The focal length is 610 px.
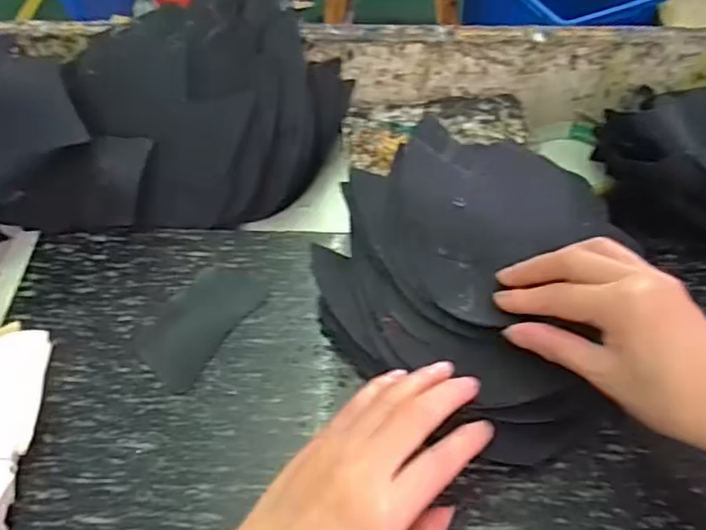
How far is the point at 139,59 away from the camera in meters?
0.448

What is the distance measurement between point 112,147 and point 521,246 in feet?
0.990

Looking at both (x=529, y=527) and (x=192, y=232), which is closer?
(x=529, y=527)

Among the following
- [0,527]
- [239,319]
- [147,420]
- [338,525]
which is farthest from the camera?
[239,319]

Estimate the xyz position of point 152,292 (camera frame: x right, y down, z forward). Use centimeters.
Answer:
(-14.5, 2.0, 44.3)

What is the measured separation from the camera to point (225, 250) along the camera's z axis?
1.531 feet

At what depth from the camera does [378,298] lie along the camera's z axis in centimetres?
39.9

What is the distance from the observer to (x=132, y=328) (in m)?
0.426

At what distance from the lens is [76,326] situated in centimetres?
43.2

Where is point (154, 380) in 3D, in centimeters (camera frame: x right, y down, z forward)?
(-13.0, 7.5, 40.2)

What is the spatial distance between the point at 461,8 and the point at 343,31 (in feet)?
3.327

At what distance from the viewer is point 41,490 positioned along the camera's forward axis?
14.26 inches

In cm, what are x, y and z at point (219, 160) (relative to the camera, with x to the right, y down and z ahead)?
(-10.0, -7.9, 46.2)

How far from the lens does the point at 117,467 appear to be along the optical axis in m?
0.370

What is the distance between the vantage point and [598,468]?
360 millimetres

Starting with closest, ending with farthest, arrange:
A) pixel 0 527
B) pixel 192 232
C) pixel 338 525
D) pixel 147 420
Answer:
pixel 338 525 < pixel 0 527 < pixel 147 420 < pixel 192 232

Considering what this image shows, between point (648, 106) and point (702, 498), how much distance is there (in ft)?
0.859

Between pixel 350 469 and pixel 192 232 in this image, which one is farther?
pixel 192 232

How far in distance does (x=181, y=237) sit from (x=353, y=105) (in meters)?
0.182

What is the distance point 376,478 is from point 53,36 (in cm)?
44.3

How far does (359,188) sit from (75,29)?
0.937 feet

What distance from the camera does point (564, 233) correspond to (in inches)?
15.99
